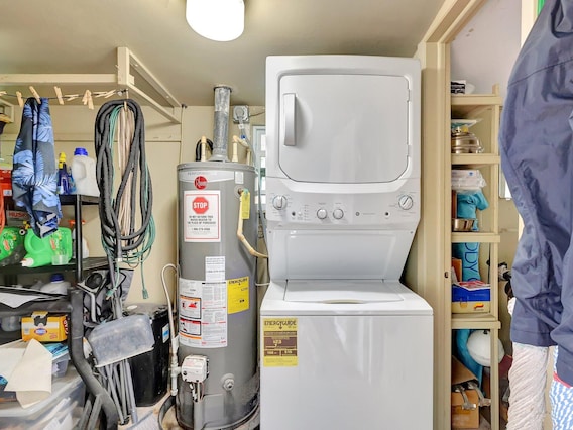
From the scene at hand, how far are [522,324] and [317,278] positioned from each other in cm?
98

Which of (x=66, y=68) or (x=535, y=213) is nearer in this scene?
(x=535, y=213)

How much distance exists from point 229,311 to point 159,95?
144 cm

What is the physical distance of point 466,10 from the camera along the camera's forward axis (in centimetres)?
106

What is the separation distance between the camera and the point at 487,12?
1189mm

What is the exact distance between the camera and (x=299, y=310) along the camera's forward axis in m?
1.10

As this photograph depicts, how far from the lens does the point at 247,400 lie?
1625 mm

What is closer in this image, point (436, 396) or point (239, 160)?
point (436, 396)

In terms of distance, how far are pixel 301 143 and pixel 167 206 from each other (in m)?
1.33

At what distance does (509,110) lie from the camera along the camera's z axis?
2.10ft

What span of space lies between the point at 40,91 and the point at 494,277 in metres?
2.76

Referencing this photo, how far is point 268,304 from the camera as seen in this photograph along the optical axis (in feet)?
3.79

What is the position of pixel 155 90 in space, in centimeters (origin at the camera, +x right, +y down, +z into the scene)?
(-80, -77, 187)

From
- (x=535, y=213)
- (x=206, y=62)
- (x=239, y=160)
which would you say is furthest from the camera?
(x=239, y=160)

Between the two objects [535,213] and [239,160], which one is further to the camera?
[239,160]

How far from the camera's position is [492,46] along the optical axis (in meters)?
1.38

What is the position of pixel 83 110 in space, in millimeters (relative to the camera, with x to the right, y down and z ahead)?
(-1462, -753, 2210)

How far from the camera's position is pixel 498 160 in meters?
1.27

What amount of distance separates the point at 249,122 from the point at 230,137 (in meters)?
0.17

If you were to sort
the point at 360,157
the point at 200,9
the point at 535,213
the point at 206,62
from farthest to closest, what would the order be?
the point at 206,62
the point at 360,157
the point at 200,9
the point at 535,213

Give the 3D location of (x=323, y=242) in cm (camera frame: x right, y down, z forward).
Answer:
(17, 13, 139)

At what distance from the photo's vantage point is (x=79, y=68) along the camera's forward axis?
1.65 meters

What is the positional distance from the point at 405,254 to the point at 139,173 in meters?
1.38
